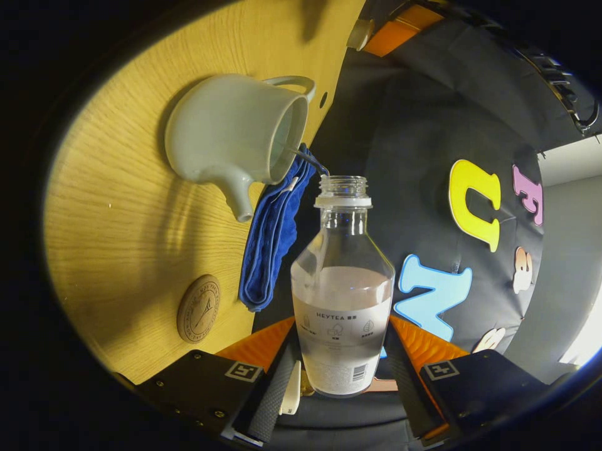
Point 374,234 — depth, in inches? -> Its depth is about 19.0 in.
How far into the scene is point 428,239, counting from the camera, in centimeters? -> It's 47.3 cm away.
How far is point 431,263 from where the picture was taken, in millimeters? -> About 461 mm.
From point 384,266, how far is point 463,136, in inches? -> Approximately 26.1 in.
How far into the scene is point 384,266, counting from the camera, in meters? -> 0.099 m.
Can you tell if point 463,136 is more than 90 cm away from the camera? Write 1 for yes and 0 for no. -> 0
